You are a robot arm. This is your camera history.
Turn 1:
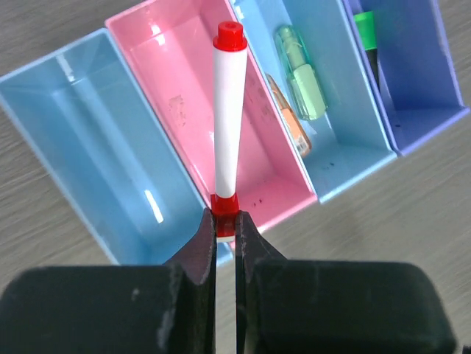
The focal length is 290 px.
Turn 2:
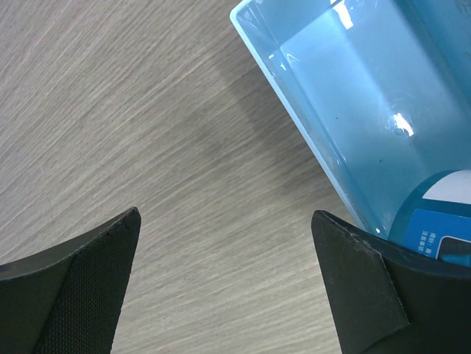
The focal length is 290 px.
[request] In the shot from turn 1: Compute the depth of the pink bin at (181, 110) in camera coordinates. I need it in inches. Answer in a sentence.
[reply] From where the picture was taken, the pink bin at (181, 110) is about 9.9 inches away.
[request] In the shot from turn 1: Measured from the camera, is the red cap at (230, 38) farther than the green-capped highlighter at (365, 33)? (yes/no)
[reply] No
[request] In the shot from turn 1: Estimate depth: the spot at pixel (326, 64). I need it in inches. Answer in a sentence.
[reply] Relative to the camera, the spot at pixel (326, 64) sits at a depth of 9.6 inches.
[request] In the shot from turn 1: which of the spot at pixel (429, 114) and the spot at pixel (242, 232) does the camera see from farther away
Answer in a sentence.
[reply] Comparing the spot at pixel (429, 114) with the spot at pixel (242, 232), the object at greater depth is the spot at pixel (429, 114).
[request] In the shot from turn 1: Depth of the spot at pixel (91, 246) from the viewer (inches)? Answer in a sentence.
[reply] The spot at pixel (91, 246) is at a depth of 10.2 inches.
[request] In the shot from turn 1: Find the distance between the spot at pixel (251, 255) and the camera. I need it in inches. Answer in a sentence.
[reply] Seen from the camera, the spot at pixel (251, 255) lies at a depth of 3.4 inches.
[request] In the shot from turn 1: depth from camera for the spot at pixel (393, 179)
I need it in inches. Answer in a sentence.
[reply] The camera sees the spot at pixel (393, 179) at a depth of 12.7 inches.
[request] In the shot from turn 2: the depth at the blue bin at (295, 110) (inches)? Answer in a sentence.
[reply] Judging by eye, the blue bin at (295, 110) is 7.1 inches from the camera.
